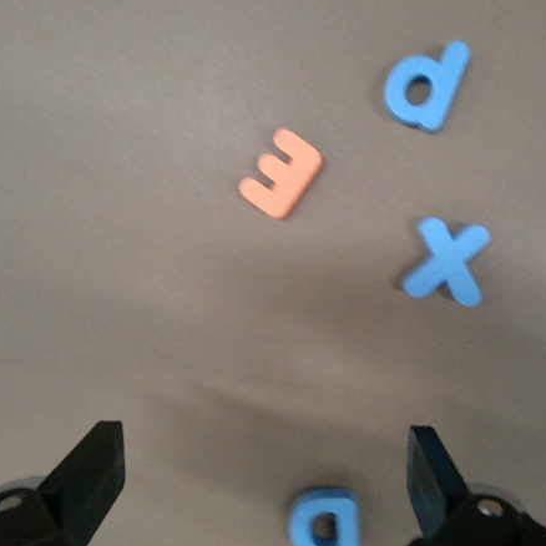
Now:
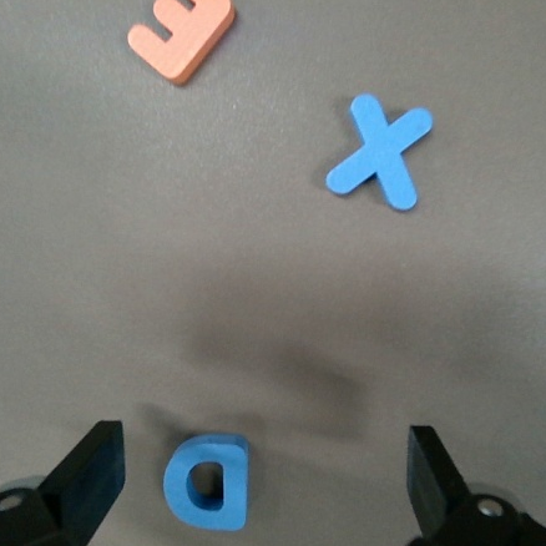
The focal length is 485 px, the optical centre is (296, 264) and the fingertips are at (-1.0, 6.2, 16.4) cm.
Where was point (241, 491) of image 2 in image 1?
[354, 535]
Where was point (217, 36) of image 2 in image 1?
[310, 180]
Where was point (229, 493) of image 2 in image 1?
[344, 536]
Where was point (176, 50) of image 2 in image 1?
[278, 195]
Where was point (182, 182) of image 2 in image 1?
[285, 292]
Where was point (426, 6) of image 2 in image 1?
[477, 143]
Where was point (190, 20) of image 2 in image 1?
[288, 171]
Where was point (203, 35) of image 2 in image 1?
[299, 181]
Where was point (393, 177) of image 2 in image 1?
[459, 280]
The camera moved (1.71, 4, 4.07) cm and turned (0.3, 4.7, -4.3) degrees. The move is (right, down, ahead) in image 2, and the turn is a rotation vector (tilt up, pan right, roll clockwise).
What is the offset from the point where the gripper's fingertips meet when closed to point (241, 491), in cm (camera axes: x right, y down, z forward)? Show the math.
Match in image 1: (354, 535)
Lens distortion: small
With the camera's turn undone = (354, 535) rotated by (-0.3, -4.7, 4.3) degrees = (294, 539)
Disparity in x = 294 - 241 = 53 px
Pixels from centre = 294 - 296 = -2 px
Depth = (focal length * move right - pixels from centre * move ahead) / disparity = (485 * 1.71 - (-2) * 4.07) / 53 = (829.35 - (-8.14)) / 53 = 837.49 / 53 = 15.8 cm
Right of the camera = (x - centre x) * depth / focal length = (241 - 296) * 15.8 / 485 = -1.8 cm
Down from the camera = (y - centre y) * depth / focal length = (491 - 264) * 15.8 / 485 = 7.4 cm
From the fingertips = (right, down, depth) - fingertips = (-1.8, 7.4, 15.8) - (-1.0, 6.2, 16.4) = (-0.8, 1.2, -0.6) cm
Is that point where the fingertips would close? maybe
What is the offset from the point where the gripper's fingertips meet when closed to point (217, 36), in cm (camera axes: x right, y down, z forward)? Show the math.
Match in image 1: (310, 180)
Lens distortion: small
With the camera's turn undone = (310, 180) rotated by (-0.3, -4.7, 4.3) degrees = (276, 182)
Disparity in y = 182 - 36 = 146 px
Pixels from centre = 182 - 264 = -82 px
Depth = (focal length * move down - pixels from centre * move ahead) / disparity = (485 * 4 - (-82) * 4.07) / 146 = (1940 - (-333.74)) / 146 = 2273.74 / 146 = 15.6 cm
Right of the camera = (x - centre x) * depth / focal length = (217 - 296) * 15.6 / 485 = -2.5 cm
Down from the camera = (y - centre y) * depth / focal length = (36 - 264) * 15.6 / 485 = -7.3 cm
From the fingertips = (right, down, depth) - fingertips = (-2.5, -7.3, 15.6) - (-1.0, 6.2, 16.4) = (-1.5, -13.5, -0.8) cm
Is that point where the fingertips would close? no
